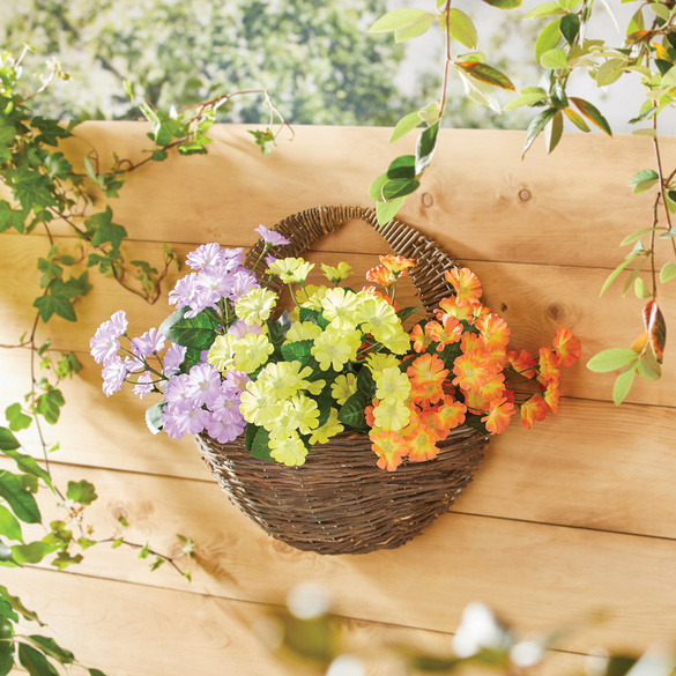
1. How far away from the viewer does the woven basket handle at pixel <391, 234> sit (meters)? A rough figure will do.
I'd say 0.99 meters.
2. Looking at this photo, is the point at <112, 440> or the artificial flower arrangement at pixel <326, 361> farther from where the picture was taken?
I think the point at <112, 440>.
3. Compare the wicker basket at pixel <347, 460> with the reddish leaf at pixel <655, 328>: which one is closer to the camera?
the reddish leaf
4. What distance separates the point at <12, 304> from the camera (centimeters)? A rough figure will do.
118 centimeters or so.
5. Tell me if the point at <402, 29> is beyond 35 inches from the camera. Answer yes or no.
No.
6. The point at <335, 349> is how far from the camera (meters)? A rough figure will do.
Close to 0.82 meters.
